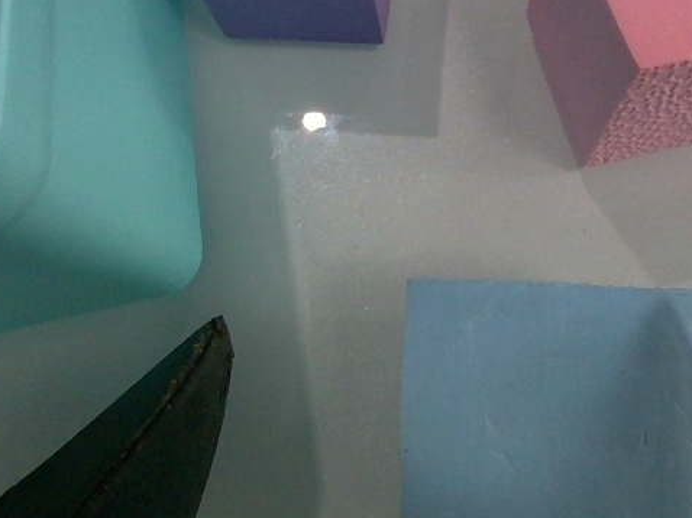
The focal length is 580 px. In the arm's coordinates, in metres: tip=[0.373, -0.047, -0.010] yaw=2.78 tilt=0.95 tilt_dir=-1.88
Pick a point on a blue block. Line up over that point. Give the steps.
Blue block: pixel (559, 410)
Where the gripper would land: (445, 322)
Gap right in the image ≈ 0.021 m
Gap up in the image ≈ -0.016 m
Image right, in the arm's axes = (cos(yaw), sin(yaw)) = (cos(2.78), sin(2.78)) = (-0.935, 0.354)
Image up, in the arm's axes = (-sin(yaw), cos(yaw)) = (-0.354, -0.935)
Move = gap right × image right + gap up × image up = 0.021 × (-0.935, 0.354) + (-0.016) × (-0.354, -0.935) = (-0.014, 0.022) m
New position = tip + move = (0.373, -0.047) + (-0.014, 0.022) = (0.359, -0.025) m
Length of the move = √((-0.014)² + 0.022²) = 0.026 m
Lined up to begin with (within 0.02 m)? 0.026 ≥ 0.02, so no
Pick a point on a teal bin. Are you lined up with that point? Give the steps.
Teal bin: pixel (67, 214)
Where the gripper would land: (445, 322)
Gap right in the image ≈ -0.069 m
Gap up in the image ≈ 0.016 m
Image right, in the arm's axes = (cos(yaw), sin(yaw)) = (cos(2.78), sin(2.78)) = (-0.935, 0.354)
Image up, in the arm's axes = (-sin(yaw), cos(yaw)) = (-0.354, -0.935)
Move = gap right × image right + gap up × image up = -0.069 × (-0.935, 0.354) + 0.016 × (-0.354, -0.935) = (0.059, -0.039) m
New position = tip + move = (0.373, -0.047) + (0.059, -0.039) = (0.432, -0.086) m
Length of the move = √(0.059² + (-0.039)²) = 0.071 m
Lined up (within 0.02 m)? 0.071 ≥ 0.02, so no
